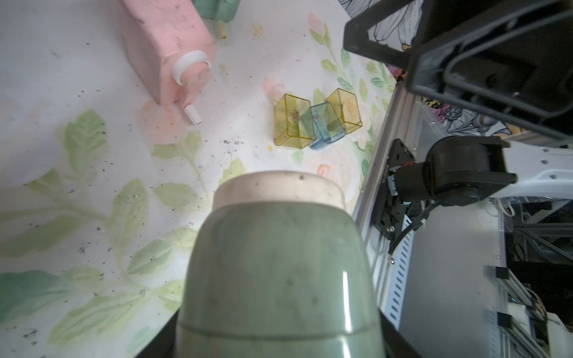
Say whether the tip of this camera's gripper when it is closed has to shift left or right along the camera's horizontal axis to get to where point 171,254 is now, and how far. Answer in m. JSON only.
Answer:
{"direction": "left", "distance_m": 0.105}

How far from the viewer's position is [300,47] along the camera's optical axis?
0.35 meters

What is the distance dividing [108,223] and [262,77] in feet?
0.80

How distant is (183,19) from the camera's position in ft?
0.55

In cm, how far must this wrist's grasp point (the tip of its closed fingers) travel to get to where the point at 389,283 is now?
32.4

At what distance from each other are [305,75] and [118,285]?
13.72 inches

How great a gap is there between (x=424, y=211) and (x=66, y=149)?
0.46 m

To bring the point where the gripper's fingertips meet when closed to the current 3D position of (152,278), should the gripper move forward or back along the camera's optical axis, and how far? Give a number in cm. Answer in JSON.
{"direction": "forward", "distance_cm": 8.9}

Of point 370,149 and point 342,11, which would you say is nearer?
point 370,149

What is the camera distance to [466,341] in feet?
1.36

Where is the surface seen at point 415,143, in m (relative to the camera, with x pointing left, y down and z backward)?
(-0.318, -0.065, -0.472)

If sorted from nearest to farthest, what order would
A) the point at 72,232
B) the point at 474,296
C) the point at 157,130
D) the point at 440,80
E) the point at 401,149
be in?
the point at 440,80 → the point at 72,232 → the point at 157,130 → the point at 401,149 → the point at 474,296

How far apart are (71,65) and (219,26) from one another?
0.17m

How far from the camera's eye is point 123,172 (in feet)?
0.62

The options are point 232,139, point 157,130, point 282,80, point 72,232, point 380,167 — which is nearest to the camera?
point 72,232

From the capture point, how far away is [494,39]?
7.4 centimetres

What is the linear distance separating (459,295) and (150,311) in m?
0.58

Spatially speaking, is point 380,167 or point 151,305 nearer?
point 151,305

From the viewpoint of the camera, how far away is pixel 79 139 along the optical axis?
0.588 ft

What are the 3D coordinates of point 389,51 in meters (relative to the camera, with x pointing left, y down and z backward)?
(-0.077, -0.080, -0.140)

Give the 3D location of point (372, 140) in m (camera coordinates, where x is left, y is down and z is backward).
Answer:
(-0.184, -0.061, -0.400)

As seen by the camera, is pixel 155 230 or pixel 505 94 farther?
pixel 155 230

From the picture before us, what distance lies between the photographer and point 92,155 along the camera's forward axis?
7.14 inches

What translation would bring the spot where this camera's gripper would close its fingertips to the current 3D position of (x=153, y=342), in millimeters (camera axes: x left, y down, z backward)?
(32, -10, 44)

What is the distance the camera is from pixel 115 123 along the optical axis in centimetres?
19.5

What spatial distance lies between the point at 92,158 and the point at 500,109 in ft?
0.93

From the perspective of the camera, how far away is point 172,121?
0.22 m
